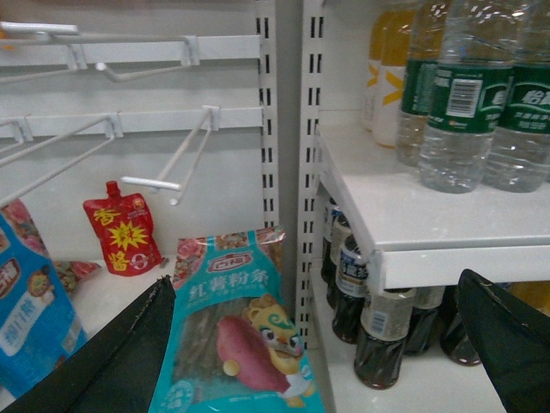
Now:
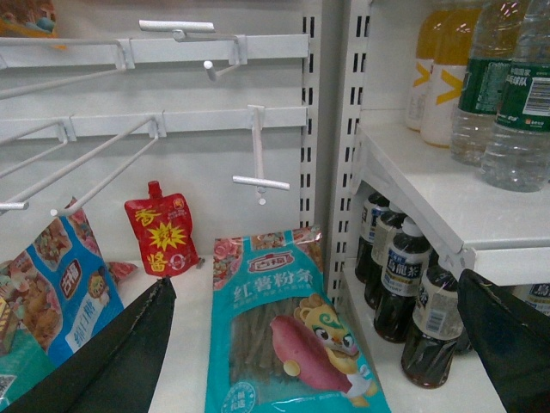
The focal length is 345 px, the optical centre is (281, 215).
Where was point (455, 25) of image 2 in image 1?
[397, 26]
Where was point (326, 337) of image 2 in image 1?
[271, 337]
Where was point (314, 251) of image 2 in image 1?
[275, 251]
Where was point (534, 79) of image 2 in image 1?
[454, 81]
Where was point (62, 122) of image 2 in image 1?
[17, 122]
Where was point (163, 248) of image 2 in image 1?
[124, 247]
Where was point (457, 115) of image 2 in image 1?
[399, 116]
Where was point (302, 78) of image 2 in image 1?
[259, 79]
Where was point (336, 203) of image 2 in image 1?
[300, 204]
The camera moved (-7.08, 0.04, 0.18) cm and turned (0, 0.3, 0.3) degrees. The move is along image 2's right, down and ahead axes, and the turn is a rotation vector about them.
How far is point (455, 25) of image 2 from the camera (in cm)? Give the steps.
In image 1: (397, 26)
Lens distortion: small
With the camera's turn undone = (397, 26) rotated by (0, -0.3, -0.3) degrees = (394, 26)
Disparity in x = 394 − 455 = -61 px
Pixels from centre = 394 − 281 = 113 px
Depth = (focal length × move right − pixels from centre × move ahead) / disparity = (345 × (-7.08) − 113 × 0.18) / (-61) = (-2442.6 − 20.34) / (-61) = -2462.94 / (-61) = 40.4 cm
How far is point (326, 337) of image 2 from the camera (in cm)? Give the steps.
In image 1: (271, 337)
Lens distortion: small
With the camera's turn undone = (271, 337) rotated by (0, -0.3, -0.3) degrees = (270, 337)
Disparity in x = 270 − 326 = -56 px
Pixels from centre = 270 − 281 = -11 px
Depth = (focal length × move right − pixels from centre × move ahead) / disparity = (345 × (-7.08) − (-11) × 0.18) / (-56) = (-2442.6 − (-1.98)) / (-56) = -2440.62 / (-56) = 43.6 cm
